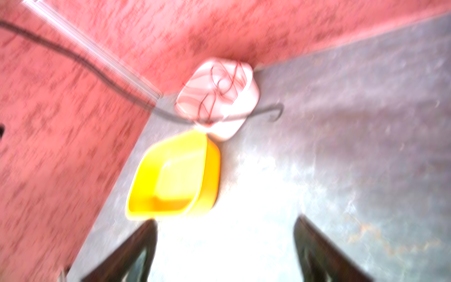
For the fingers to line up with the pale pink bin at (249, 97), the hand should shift 6 centimetres right.
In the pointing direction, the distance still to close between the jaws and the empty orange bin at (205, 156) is 18 centimetres.
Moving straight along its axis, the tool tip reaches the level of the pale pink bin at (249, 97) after 26 centimetres.
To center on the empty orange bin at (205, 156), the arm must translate left.
